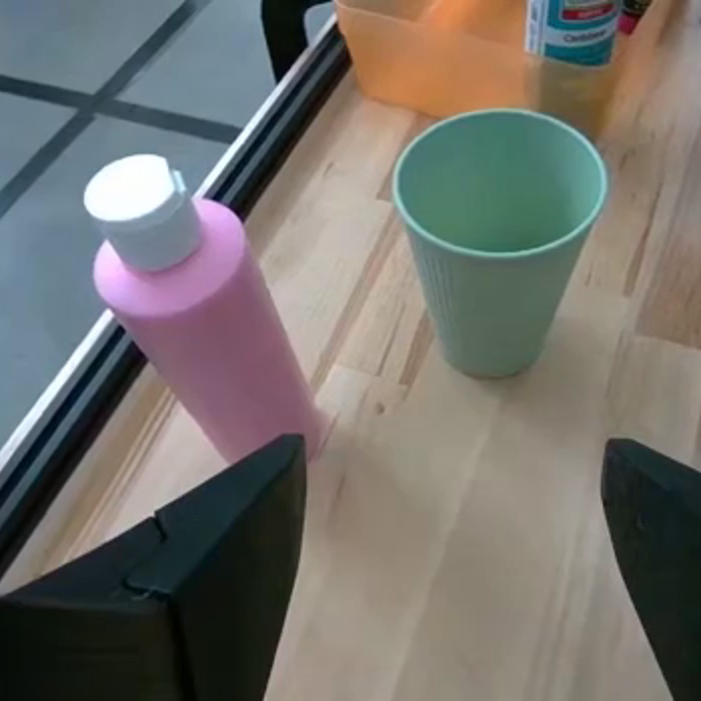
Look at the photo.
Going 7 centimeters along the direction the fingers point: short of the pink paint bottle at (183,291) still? Yep
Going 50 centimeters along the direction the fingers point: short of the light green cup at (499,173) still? Nope
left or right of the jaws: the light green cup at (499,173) right
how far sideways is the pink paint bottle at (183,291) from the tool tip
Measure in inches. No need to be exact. left: 3
